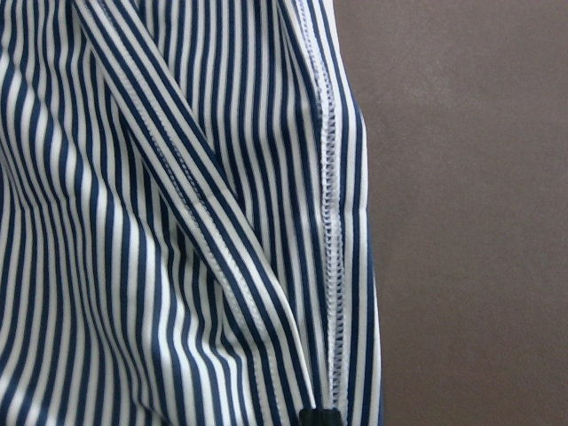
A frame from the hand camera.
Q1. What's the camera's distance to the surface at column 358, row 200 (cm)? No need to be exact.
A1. 17 centimeters

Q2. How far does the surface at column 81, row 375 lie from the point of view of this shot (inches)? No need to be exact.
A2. 6 inches

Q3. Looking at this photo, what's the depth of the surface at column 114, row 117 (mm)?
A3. 185 millimeters

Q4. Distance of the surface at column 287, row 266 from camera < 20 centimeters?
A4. yes

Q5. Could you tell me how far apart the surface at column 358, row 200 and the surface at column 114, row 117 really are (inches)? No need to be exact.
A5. 5 inches

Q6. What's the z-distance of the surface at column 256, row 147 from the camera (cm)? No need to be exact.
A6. 17 centimeters

